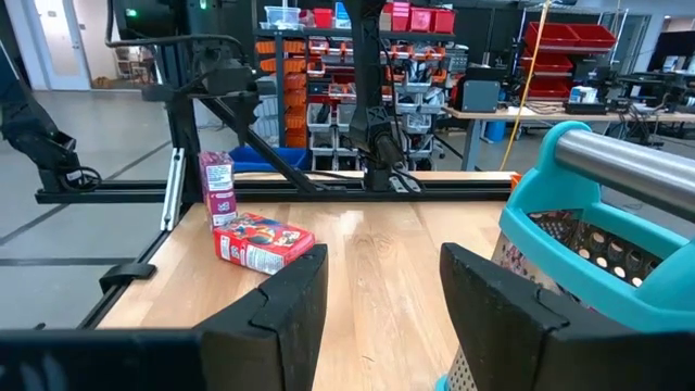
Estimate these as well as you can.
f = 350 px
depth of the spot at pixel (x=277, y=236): 492 millimetres
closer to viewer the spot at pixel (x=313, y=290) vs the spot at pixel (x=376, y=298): The spot at pixel (x=313, y=290)
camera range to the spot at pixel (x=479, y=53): 4487 millimetres
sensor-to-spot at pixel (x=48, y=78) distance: 4778 millimetres
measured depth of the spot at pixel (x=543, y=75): 4306 millimetres
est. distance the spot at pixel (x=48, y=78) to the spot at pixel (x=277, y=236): 6120 millimetres
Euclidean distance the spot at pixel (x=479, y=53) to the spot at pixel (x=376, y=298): 4798 millimetres
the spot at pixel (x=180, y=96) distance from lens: 488 millimetres
